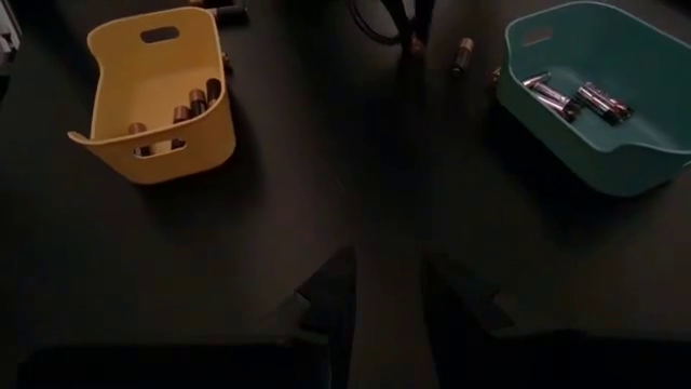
The distance between the lens and the surface at (40, 332) is 214 mm.
The surface at (190, 149) sits 246 mm from the camera.
The surface at (645, 96) lies at a distance from the surface at (190, 149) of about 348 mm.
Of the surface at (199, 49) and the surface at (212, 310), the shallower in depth is the surface at (212, 310).
The distance between the lens and the surface at (645, 96) is 274 mm.
